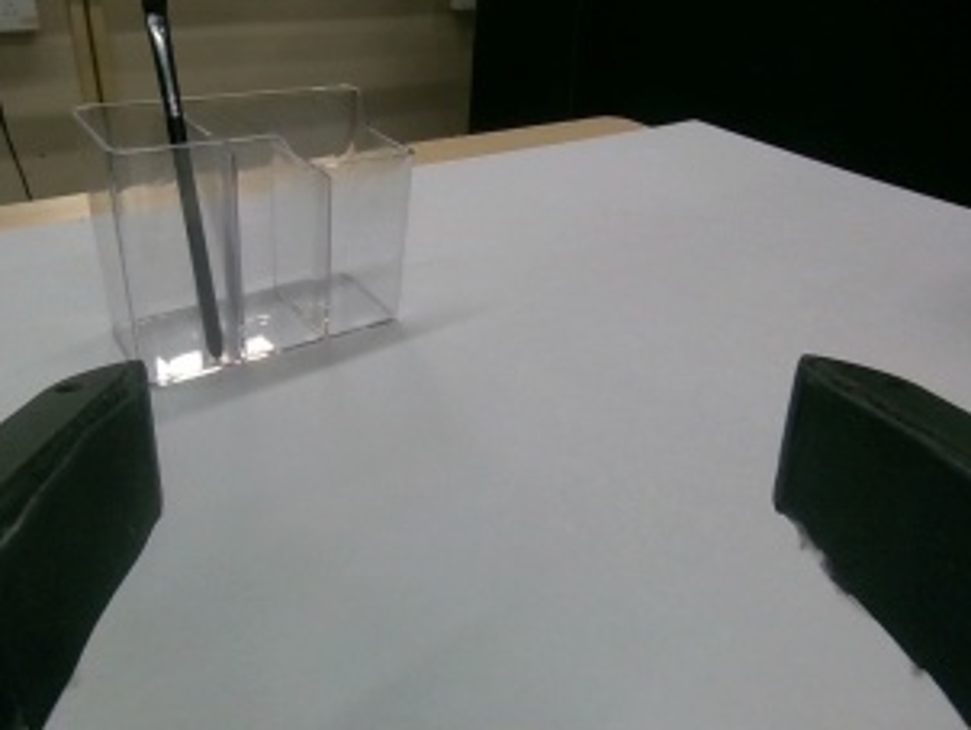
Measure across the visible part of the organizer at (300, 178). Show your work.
Physical size ≈ 11.4 cm
Opposite edges: (236, 94), (276, 352)
Size in pixels = √((276 − 236)² + (352 − 94)²) = 261 px
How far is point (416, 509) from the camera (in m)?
0.244
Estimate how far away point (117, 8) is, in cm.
137.4
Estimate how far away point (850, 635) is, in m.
0.214
